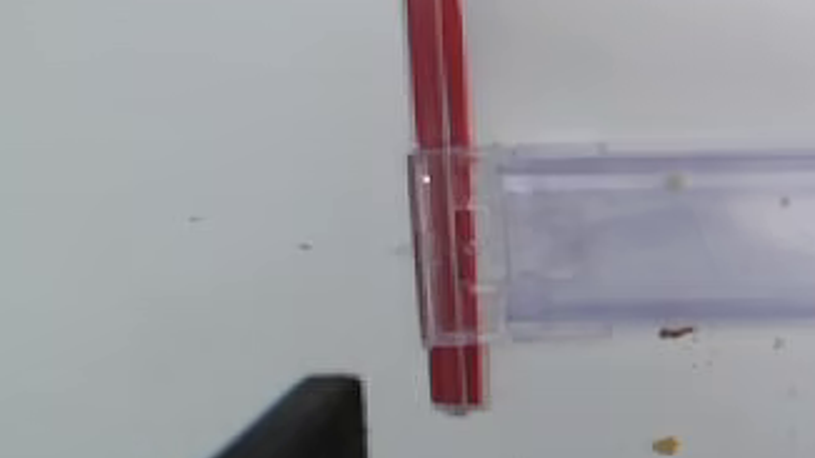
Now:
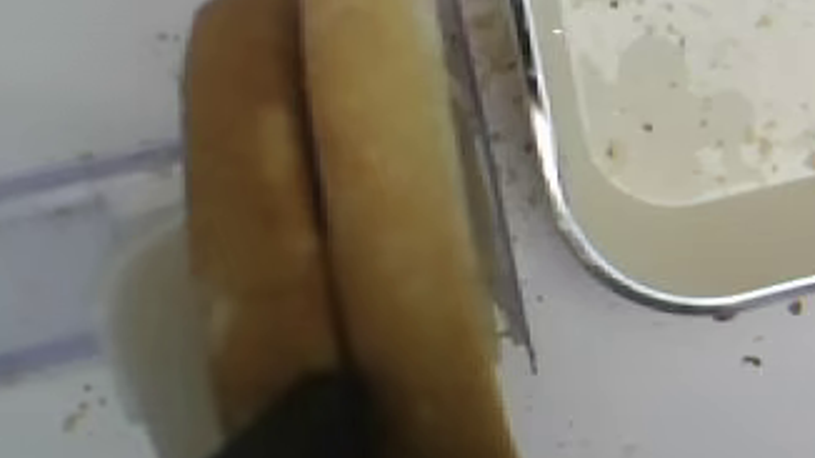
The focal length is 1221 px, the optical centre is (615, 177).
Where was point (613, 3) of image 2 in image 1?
out of view
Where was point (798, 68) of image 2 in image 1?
out of view
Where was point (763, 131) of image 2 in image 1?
out of view
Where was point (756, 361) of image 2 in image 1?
out of view
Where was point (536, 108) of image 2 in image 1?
out of view
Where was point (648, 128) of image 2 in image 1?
out of view
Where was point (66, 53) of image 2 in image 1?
out of view
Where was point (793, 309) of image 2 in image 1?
out of view
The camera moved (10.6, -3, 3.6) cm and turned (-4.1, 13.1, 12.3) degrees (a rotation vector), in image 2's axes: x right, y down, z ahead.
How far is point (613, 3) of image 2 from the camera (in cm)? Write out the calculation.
Match in image 1: out of view, so can't triangulate
Depth by eye ~ 21.0 cm
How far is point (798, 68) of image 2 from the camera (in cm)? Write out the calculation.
Match in image 1: out of view, so can't triangulate
Depth by eye ~ 22.2 cm
